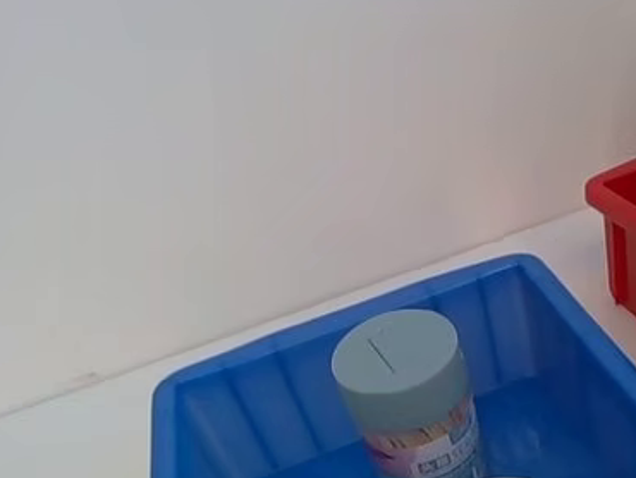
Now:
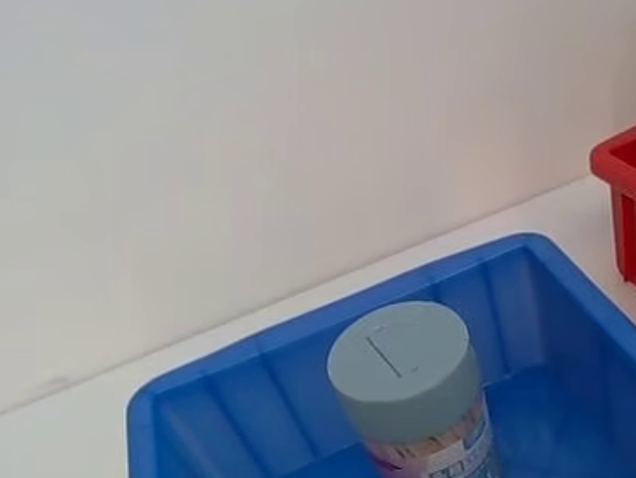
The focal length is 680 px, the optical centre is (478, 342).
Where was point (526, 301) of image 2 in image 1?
[519, 317]
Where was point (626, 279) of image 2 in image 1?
[617, 302]
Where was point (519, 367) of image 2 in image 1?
[511, 378]
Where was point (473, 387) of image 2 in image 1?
[460, 387]
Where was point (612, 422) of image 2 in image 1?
[590, 427]
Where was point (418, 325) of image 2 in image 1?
[414, 330]
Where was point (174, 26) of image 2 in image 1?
[213, 60]
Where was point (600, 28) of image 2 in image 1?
[602, 71]
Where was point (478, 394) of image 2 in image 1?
[466, 394]
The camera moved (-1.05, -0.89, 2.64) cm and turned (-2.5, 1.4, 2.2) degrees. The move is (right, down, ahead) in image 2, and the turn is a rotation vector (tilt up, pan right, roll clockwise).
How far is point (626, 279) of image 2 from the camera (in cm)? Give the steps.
Match in image 1: (617, 302)
Lens distortion: small
Corrected for the turn = (617, 302) rotated by (2.5, -1.4, -2.2) degrees = (598, 267)
Shift in x = 598 - 626 = -28 px
Pixels from centre = 598 - 478 = 120 px
Depth = (focal length · move right - pixels from centre · move ahead) / shift = (680 · (-1.05) - 120 · 2.64) / (-28) = (-714 - 316.8) / (-28) = -1030.8 / (-28) = 36.8 cm
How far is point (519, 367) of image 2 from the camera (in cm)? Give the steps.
Match in image 1: (511, 378)
Lens distortion: small
Corrected for the turn = (511, 378) rotated by (2.5, -1.4, -2.2) degrees = (495, 347)
Shift in x = 495 - 519 = -24 px
Pixels from centre = 495 - 478 = 17 px
Depth = (focal length · move right - pixels from centre · move ahead) / shift = (680 · (-1.05) - 17 · 2.64) / (-24) = (-714 - 44.88) / (-24) = -758.88 / (-24) = 31.6 cm
